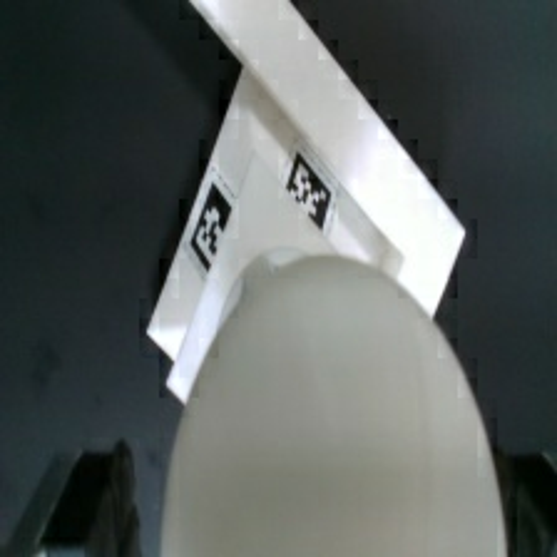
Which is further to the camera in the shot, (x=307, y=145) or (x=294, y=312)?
(x=307, y=145)

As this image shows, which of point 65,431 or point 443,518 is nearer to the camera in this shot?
point 443,518

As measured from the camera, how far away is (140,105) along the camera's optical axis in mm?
188

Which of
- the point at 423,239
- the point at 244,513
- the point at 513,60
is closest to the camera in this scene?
the point at 244,513

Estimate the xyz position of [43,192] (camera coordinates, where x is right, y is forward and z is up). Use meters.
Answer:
(-0.114, 0.188, 0.022)

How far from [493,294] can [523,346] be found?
2.5 centimetres

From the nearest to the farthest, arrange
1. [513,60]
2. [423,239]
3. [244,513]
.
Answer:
[244,513], [423,239], [513,60]

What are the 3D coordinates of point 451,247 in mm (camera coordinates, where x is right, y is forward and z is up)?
(76, 178, 7)

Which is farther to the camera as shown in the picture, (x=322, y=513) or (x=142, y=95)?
(x=142, y=95)

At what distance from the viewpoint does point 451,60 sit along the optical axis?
19.8 cm

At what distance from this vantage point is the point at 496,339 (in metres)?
0.215

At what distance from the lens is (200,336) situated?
13.8cm

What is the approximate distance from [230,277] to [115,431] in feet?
0.345

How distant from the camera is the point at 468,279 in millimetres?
210

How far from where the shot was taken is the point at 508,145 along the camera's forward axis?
0.672 feet

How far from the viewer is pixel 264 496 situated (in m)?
0.070

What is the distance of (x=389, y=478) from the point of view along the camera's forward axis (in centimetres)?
7.1

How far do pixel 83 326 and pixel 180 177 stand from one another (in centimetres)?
6.4

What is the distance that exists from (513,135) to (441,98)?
0.041 m

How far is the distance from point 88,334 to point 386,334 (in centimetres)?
17.0

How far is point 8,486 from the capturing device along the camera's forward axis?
0.661 ft

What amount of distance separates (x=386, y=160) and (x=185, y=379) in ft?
0.322

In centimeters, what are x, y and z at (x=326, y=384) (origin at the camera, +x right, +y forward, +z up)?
(0.8, 7.2, -1.1)
